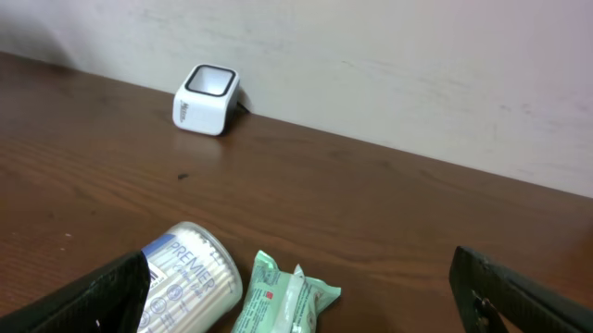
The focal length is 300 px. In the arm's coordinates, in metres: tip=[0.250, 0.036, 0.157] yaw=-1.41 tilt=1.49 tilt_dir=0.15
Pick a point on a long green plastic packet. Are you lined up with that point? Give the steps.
Long green plastic packet: at (287, 299)
Where the gripper would land if lowered vertically: below the picture
Offset right in the picture ≈ 0.016 m
Offset up in the picture ≈ 0.091 m
Picture right, in the arm's axes = (cos(yaw), sin(yaw)) = (cos(-1.41), sin(-1.41)) = (0.160, -0.987)
Picture up, in the arm's axes = (-sin(yaw), cos(yaw)) = (0.987, 0.160)
Move = offset right × picture right + offset up × picture up = 0.016 × (0.160, -0.987) + 0.091 × (0.987, 0.160) = (0.092, -0.001) m
Target = tip + move = (0.250, 0.036) + (0.092, -0.001) = (0.342, 0.035) m
Distance to move = √(0.092² + (-0.001)²) = 0.092 m
Lined up (within 0.02 m)? 0.092 ≥ 0.02, so no
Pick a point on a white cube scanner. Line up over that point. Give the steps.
White cube scanner: at (205, 102)
Where the gripper would land if lowered vertically: below the picture
Offset right in the picture ≈ -0.134 m
Offset up in the picture ≈ 0.404 m
Picture right, in the arm's axes = (cos(yaw), sin(yaw)) = (cos(-1.41), sin(-1.41)) = (0.160, -0.987)
Picture up, in the arm's axes = (-sin(yaw), cos(yaw)) = (0.987, 0.160)
Move = offset right × picture right + offset up × picture up = -0.134 × (0.160, -0.987) + 0.404 × (0.987, 0.160) = (0.377, 0.197) m
Target = tip + move = (0.250, 0.036) + (0.377, 0.197) = (0.627, 0.233) m
Distance to move = √(0.377² + 0.197²) = 0.425 m
Already lined up (within 0.02 m)? 0.425 ≥ 0.02, so no
